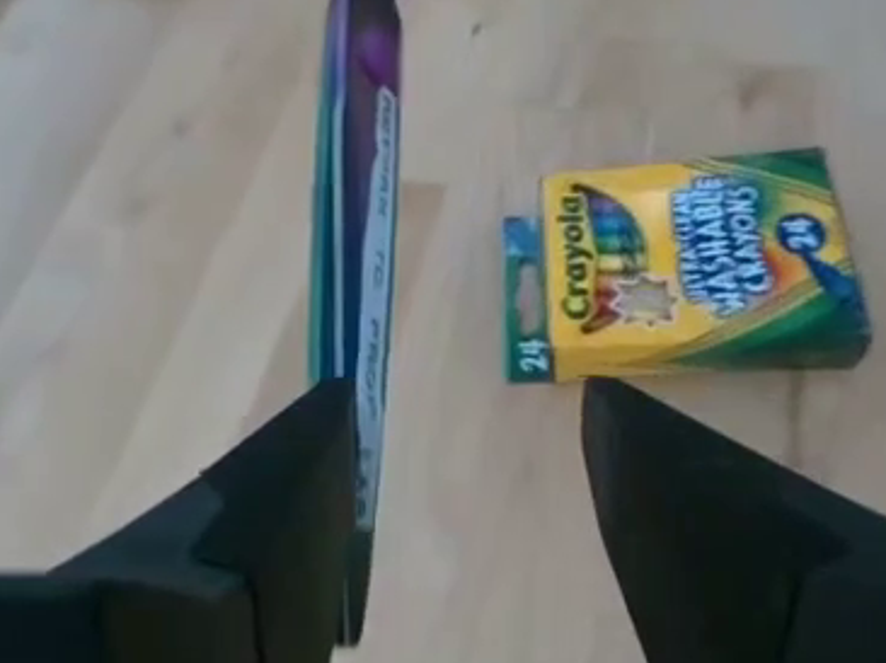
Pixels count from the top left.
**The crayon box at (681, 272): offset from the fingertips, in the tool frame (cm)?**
Right by 8.2 centimeters, down by 3.2 centimeters and forward by 14.9 centimeters

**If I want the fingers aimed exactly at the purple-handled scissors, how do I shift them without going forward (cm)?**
Left by 1.7 centimeters and up by 4.0 centimeters

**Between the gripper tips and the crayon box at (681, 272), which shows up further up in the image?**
The crayon box at (681, 272)

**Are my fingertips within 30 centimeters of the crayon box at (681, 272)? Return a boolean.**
True

